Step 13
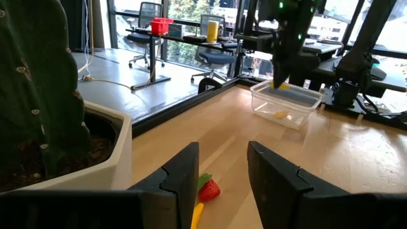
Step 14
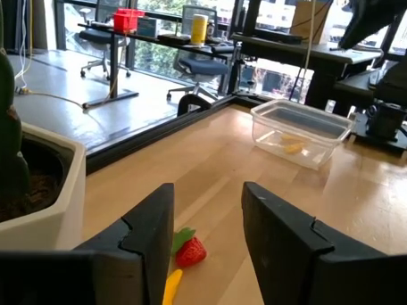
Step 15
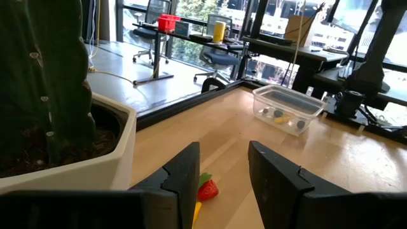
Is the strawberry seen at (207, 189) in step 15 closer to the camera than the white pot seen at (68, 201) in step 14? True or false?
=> false
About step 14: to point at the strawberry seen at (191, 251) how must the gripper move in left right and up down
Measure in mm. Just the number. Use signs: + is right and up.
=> [-2, -143]
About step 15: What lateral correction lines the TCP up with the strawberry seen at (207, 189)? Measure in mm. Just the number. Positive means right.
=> -8
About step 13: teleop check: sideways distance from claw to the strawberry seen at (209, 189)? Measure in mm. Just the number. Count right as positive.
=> -6
